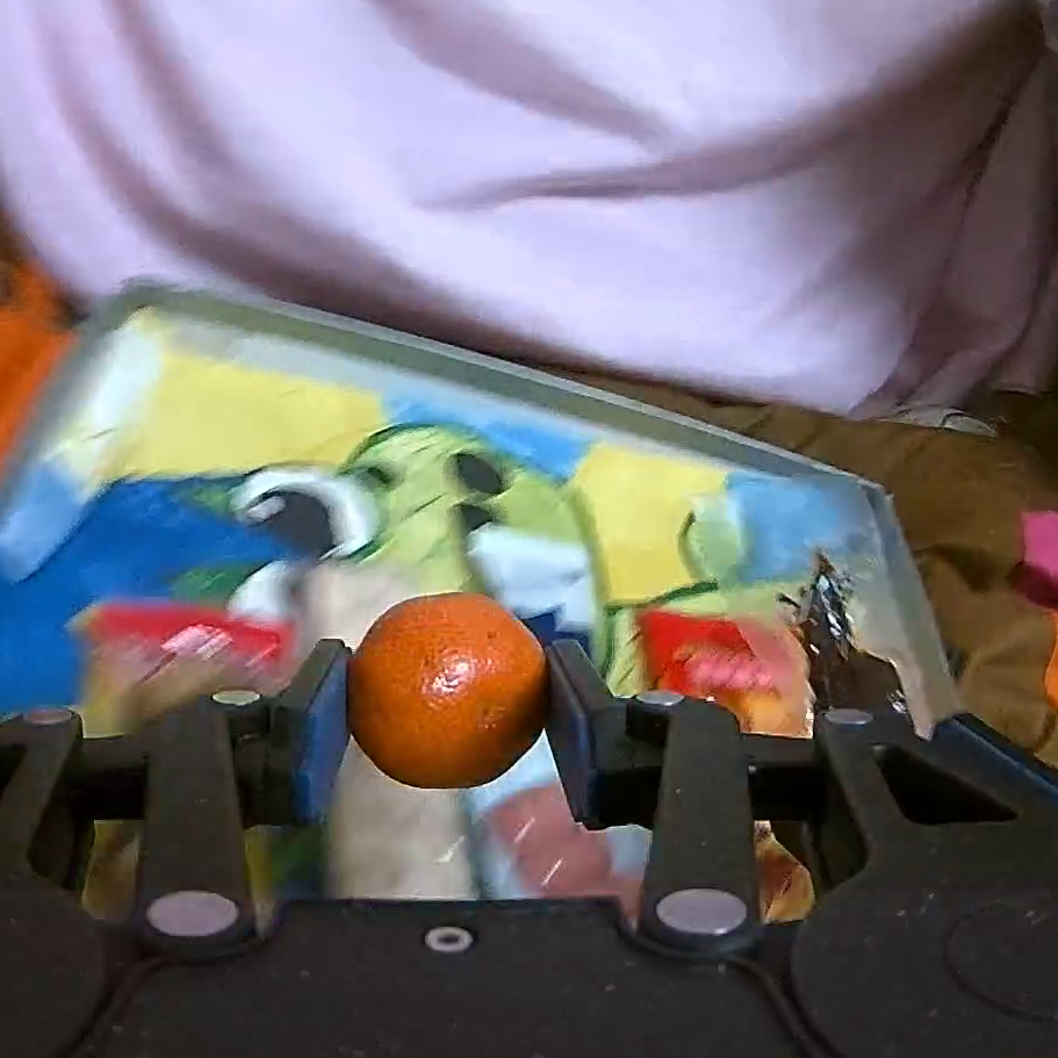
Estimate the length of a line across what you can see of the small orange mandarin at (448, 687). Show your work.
Physical span ≈ 3.3 cm
Edge pixels: (448, 594), (448, 790)
Span in the image = 790 - 594 = 196 px
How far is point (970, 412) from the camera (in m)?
0.453
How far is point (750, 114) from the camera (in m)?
0.387
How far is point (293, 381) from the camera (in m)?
0.350
